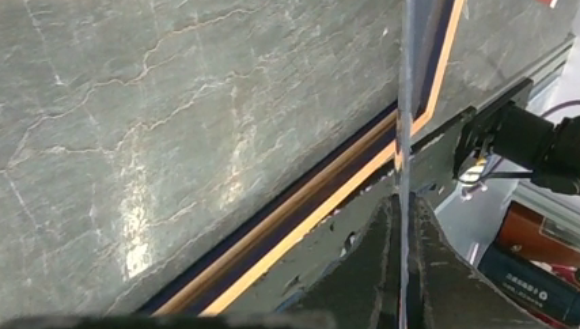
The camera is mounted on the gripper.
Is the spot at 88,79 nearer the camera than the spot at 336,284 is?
No
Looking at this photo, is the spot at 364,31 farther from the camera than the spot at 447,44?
No
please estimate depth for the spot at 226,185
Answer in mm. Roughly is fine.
Approximately 311 mm
